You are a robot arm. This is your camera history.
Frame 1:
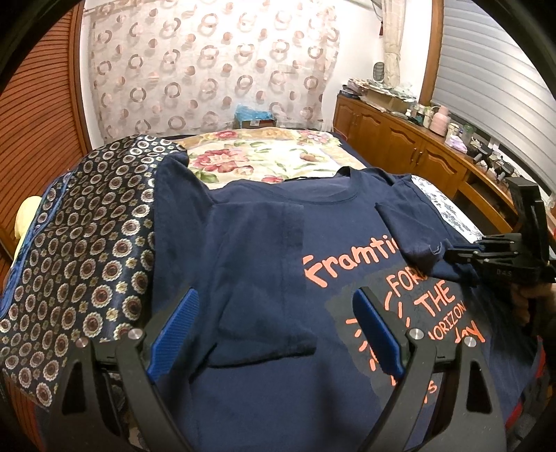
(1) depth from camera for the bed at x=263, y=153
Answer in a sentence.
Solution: The depth is 40.4 inches.
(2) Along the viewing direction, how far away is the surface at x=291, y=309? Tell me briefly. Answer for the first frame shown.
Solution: About 6.6 inches.
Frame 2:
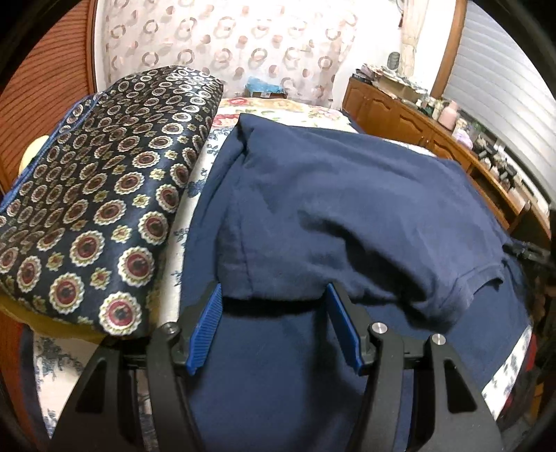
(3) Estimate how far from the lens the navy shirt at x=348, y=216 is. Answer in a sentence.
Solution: It's roughly 6.0 inches from the lens.
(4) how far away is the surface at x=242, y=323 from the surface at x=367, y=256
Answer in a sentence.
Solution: That's roughly 3.7 inches.
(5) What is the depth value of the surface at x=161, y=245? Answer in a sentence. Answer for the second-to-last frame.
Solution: I'd estimate 5.8 inches.
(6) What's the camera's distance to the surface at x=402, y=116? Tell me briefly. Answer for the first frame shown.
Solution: Around 49.8 inches.
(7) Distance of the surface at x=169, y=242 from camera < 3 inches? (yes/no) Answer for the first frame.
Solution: No.
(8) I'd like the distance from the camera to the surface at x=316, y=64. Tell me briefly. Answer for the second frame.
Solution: Approximately 59.3 inches.
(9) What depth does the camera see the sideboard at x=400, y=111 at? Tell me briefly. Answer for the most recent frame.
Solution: 49.1 inches.
